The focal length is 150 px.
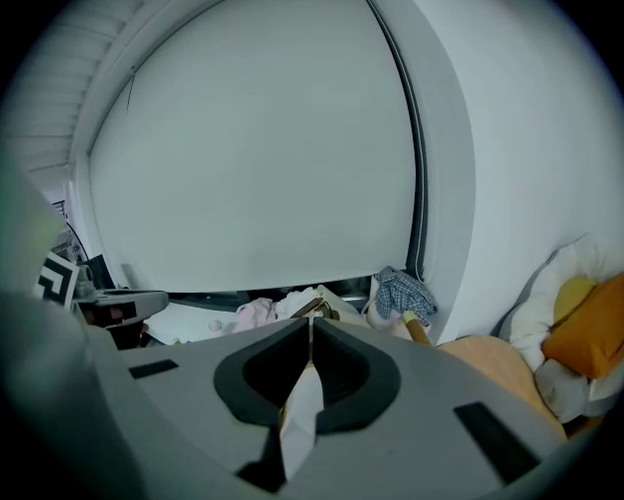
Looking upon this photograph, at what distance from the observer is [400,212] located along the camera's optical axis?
1.827ft

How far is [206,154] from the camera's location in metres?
0.498

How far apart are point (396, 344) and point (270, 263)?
657 mm

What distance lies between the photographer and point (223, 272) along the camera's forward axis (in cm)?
71.1

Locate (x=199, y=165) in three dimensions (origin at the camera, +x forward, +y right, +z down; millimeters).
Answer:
(515, -494, -371)

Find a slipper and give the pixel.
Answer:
(303,415)

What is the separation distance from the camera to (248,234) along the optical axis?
0.625m

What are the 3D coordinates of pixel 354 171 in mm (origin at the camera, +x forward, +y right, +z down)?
(503, 157, -292)

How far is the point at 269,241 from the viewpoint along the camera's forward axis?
635 millimetres

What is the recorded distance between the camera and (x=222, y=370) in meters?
0.046

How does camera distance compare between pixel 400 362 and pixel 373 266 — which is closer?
pixel 400 362

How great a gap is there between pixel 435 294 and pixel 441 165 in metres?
0.467

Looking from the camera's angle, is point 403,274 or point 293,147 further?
point 403,274

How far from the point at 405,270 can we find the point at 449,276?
0.961 feet

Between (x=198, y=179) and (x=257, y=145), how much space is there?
312 mm

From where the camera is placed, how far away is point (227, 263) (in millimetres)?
688

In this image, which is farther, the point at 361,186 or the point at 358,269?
the point at 358,269

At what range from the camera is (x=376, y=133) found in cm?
43.7
